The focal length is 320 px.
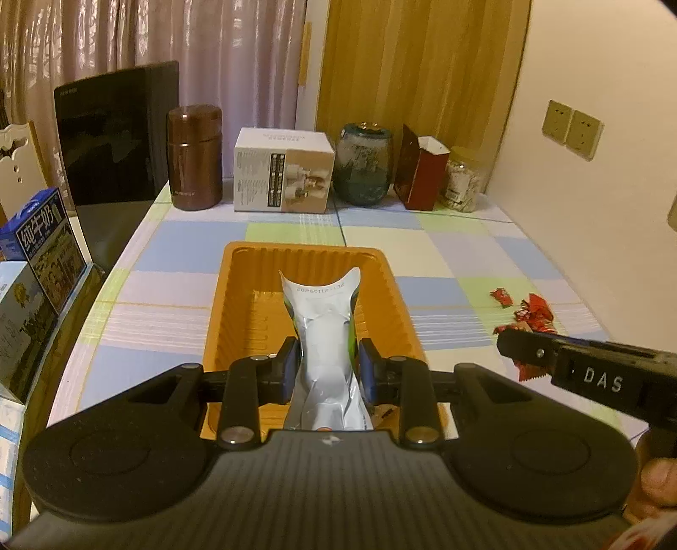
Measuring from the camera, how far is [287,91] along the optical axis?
1307 millimetres

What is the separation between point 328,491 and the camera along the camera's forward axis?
0.045 m

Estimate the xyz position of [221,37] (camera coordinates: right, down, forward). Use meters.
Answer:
(-0.503, -1.069, 1.118)

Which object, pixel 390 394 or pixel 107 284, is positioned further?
pixel 107 284

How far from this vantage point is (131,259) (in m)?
0.445

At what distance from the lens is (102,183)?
2.332 feet

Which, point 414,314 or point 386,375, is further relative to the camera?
point 414,314

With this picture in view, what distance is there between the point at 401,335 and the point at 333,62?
0.570 m

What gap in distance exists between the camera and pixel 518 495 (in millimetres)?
37

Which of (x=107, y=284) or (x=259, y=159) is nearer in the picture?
(x=107, y=284)

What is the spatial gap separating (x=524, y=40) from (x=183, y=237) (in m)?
0.942

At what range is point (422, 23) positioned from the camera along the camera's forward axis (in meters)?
0.526

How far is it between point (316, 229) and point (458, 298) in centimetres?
28.1

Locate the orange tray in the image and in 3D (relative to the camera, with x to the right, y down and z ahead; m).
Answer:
(237,296), at (-0.111, 0.035, 0.372)

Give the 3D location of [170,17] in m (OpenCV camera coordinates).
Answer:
(-0.749, -1.180, 0.992)

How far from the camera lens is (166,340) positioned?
1.124 ft

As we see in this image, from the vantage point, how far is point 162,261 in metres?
0.453

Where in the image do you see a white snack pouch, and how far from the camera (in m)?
[328,339], 0.148 m

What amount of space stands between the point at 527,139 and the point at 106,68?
176.3cm
